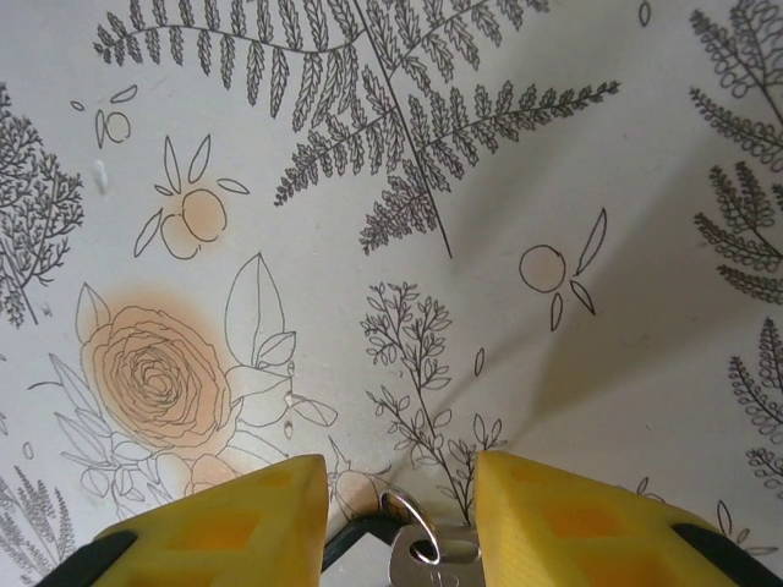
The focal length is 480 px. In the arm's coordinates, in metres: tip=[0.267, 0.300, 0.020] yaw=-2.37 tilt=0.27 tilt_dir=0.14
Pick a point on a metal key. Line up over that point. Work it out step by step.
Metal key: at (420, 558)
Spot straight below the gripper: (409, 450)
Error right in the picture ≈ 0.003 m
Error up in the picture ≈ -0.025 m
Picture right, in the arm's axes = (cos(yaw), sin(yaw)) = (cos(-2.37), sin(-2.37)) = (-0.717, -0.697)
Picture up, in the arm's axes = (-sin(yaw), cos(yaw)) = (0.697, -0.717)
Move = error right · picture right + error up · picture up = 0.003 · (-0.717, -0.697) + (-0.025) · (0.697, -0.717) = (-0.020, 0.016) m
Goal = tip + move = (0.267, 0.300) + (-0.020, 0.016) = (0.247, 0.316) m
Length of the move = √((-0.020)² + 0.016²) = 0.026 m
Lined up already (within 0.02 m)? 0.026 ≥ 0.02, so no
